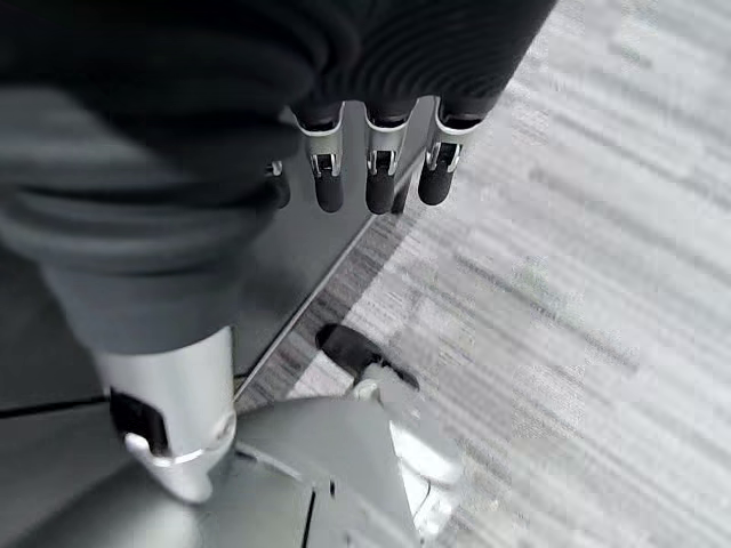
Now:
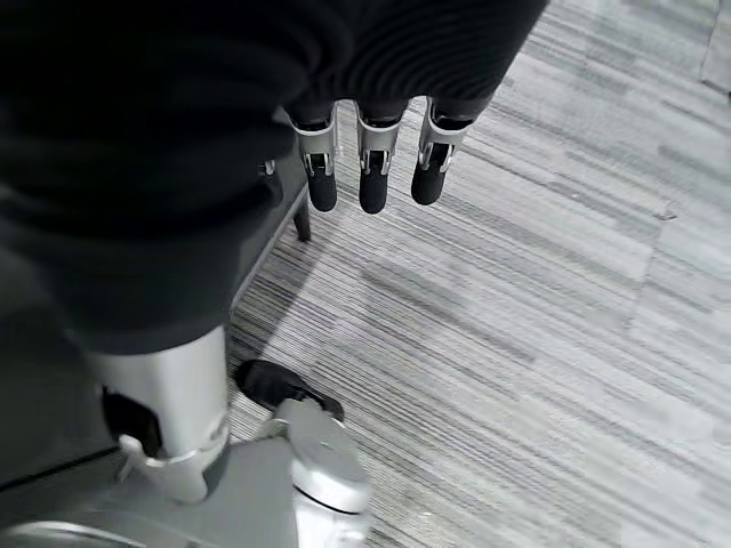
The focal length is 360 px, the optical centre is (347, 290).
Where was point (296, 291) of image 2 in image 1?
[382, 263]
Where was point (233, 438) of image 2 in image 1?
[311, 394]
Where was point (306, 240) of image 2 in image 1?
[398, 213]
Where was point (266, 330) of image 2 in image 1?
[350, 297]
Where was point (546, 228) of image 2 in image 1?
[671, 227]
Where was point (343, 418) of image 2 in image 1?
[418, 393]
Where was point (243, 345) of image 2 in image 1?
[328, 308]
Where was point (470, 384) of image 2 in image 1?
[558, 382]
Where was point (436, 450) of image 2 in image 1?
[512, 442]
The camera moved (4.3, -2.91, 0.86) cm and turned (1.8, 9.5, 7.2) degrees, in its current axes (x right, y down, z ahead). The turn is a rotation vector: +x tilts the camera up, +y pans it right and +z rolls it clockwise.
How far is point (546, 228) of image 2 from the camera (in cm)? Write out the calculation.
Match in image 1: (671, 227)
Lens distortion: small
With the camera's turn undone = (671, 227) rotated by (-1.8, -9.5, -7.2) degrees = (567, 214)
Shift in x = 567 - 546 = 21 px
Pixels from centre = 567 - 347 = 220 px
Depth = (focal length * move right - pixels from centre * move ahead) / shift = (360 * 4.3 - 220 * 0.86) / 21 = (1548 - 189.2) / 21 = 1358.8 / 21 = 64.7 cm
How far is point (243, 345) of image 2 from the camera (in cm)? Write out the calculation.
Match in image 1: (328, 308)
Lens distortion: small
With the camera's turn undone = (328, 308) rotated by (-1.8, -9.5, -7.2) degrees = (270, 326)
Shift in x = 270 - 243 = 27 px
Pixels from centre = 270 - 347 = -77 px
Depth = (focal length * move right - pixels from centre * move ahead) / shift = (360 * 4.3 - (-77) * 0.86) / 27 = (1548 - (-66.22)) / 27 = 1614.22 / 27 = 59.8 cm
